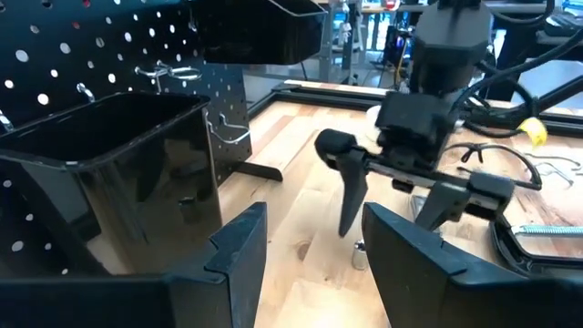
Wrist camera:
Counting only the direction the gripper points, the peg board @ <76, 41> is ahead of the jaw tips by 11.4 cm.
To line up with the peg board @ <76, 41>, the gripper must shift left.
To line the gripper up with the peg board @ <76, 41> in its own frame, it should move 15.5 cm to the left and 6.8 cm up.
